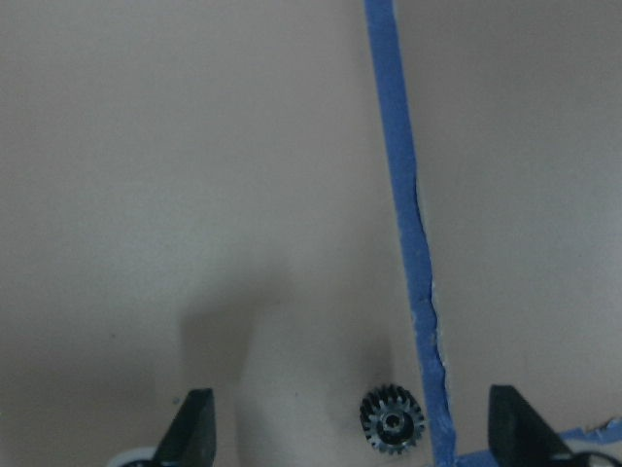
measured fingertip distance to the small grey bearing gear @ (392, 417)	0.018m
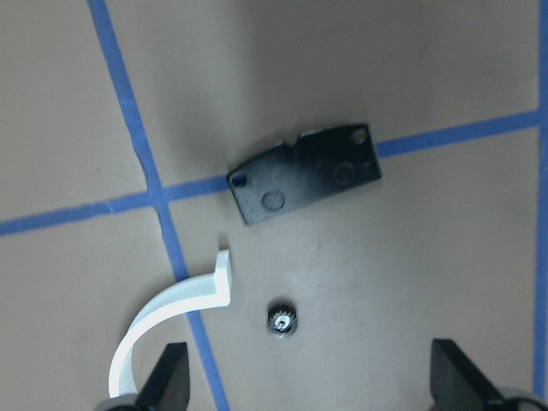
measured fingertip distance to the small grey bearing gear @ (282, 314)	0.114m
